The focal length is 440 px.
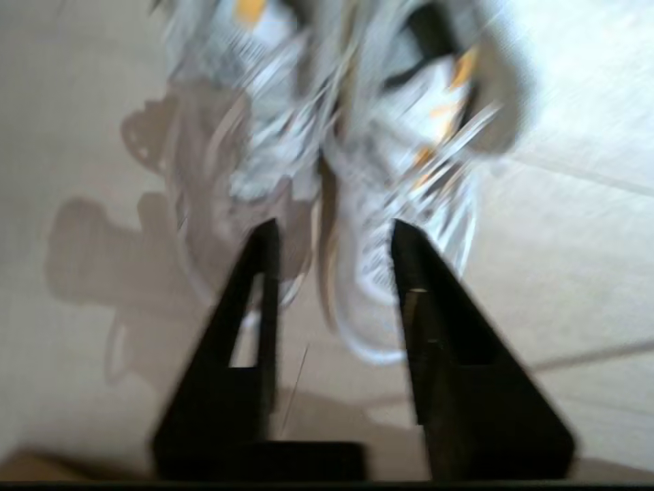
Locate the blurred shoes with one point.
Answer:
[398, 204]

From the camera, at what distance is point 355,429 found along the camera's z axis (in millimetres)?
501

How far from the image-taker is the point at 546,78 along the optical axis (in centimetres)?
38.6

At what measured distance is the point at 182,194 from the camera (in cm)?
41.1

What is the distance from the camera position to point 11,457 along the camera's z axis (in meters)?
0.487

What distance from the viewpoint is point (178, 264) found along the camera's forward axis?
0.441 m

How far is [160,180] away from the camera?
0.417m
